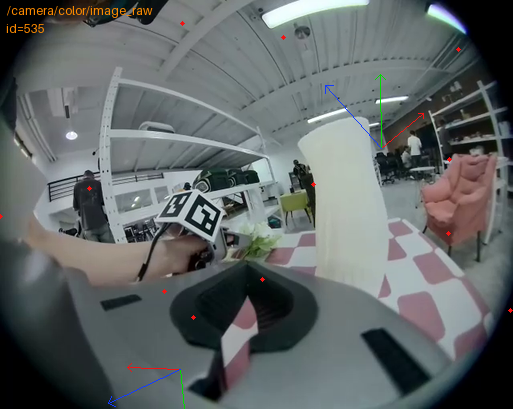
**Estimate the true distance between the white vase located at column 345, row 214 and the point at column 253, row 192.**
Around 2.19 meters, point to point.

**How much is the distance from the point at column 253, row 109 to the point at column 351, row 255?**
Straight line: 3.23 meters.

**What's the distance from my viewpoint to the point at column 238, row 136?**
I'd estimate 1.76 meters.

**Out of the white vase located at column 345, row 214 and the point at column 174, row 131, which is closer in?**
It looks like the white vase located at column 345, row 214 is nearer.

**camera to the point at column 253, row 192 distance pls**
Somewhere near 2.27 meters.

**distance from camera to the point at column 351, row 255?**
The camera is 0.09 meters from the point at column 351, row 255.

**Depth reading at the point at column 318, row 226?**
Somewhere near 0.12 meters.

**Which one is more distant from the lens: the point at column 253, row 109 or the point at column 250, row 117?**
That would be the point at column 250, row 117.

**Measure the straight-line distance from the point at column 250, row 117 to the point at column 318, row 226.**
roughly 3.61 meters

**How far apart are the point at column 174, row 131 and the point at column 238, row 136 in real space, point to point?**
About 0.96 meters.

